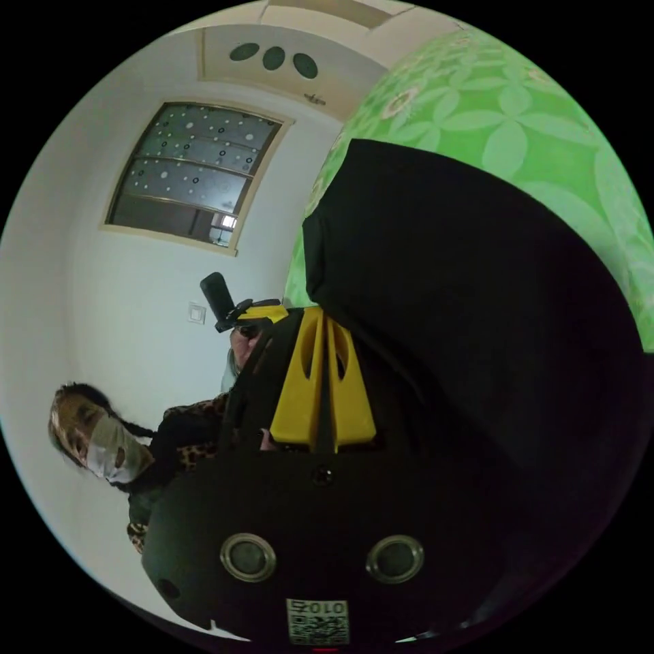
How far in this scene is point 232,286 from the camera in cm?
185.0
